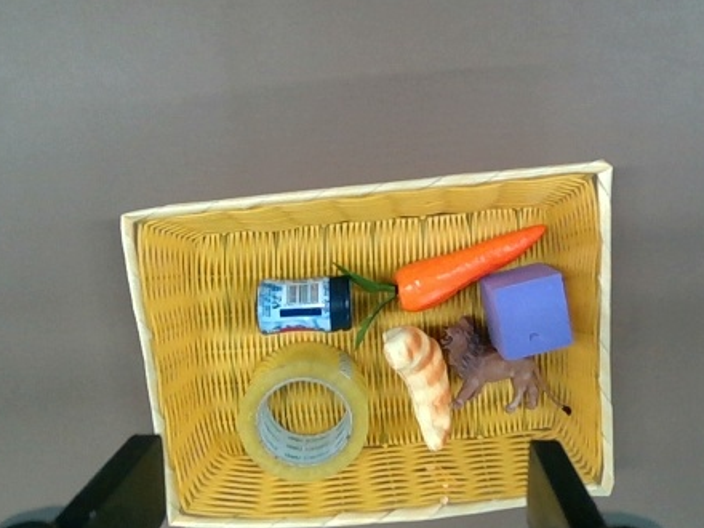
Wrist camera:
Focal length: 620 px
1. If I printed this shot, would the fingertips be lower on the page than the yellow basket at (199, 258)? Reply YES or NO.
YES
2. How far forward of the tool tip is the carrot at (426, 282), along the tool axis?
about 36.1cm
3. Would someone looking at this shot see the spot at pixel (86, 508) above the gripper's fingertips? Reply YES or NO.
NO
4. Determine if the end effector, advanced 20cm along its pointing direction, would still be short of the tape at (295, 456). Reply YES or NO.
YES
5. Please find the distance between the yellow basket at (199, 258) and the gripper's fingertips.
about 41.3cm
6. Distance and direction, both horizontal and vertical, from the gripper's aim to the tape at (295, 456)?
left by 7.1cm, then down by 18.4cm
